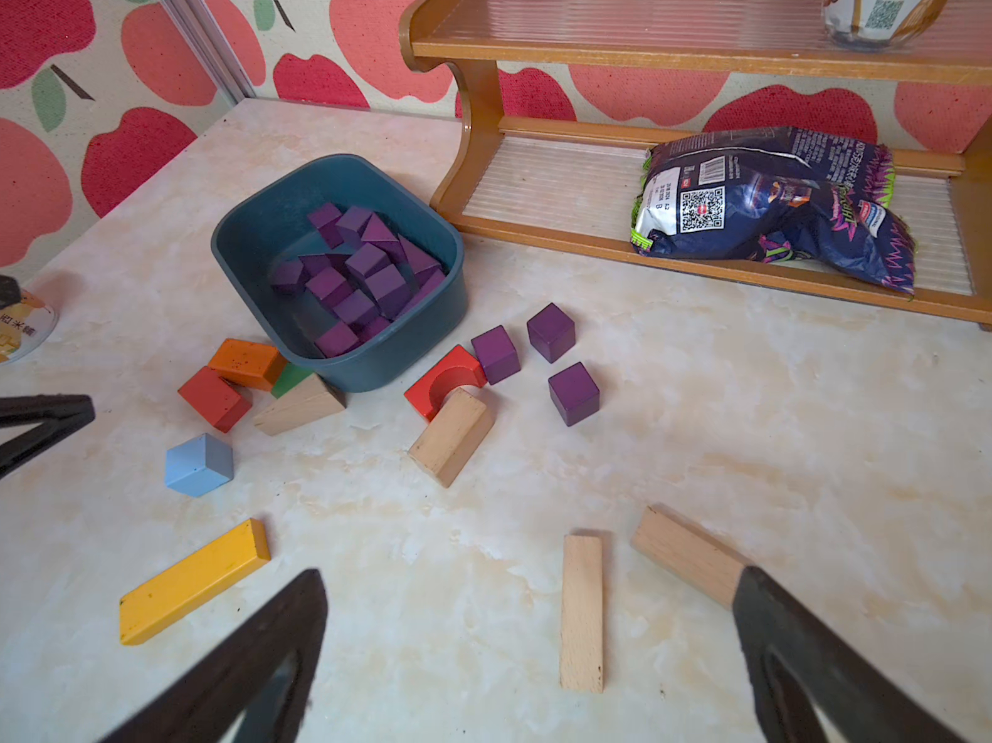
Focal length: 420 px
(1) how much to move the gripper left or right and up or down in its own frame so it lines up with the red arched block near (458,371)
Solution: It's 5.6 cm left and 7.3 cm down.
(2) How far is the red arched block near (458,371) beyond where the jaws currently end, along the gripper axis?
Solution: 23.2 cm or so.
